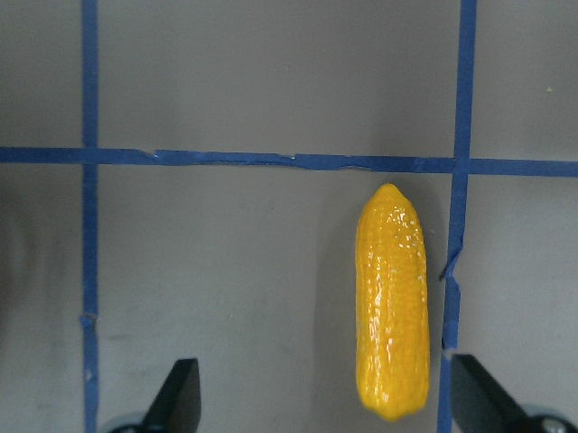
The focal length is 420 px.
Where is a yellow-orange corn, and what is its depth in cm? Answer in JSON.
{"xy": [390, 252], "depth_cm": 23.7}
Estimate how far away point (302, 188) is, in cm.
26.7
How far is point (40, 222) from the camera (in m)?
0.27
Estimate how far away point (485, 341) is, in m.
0.27
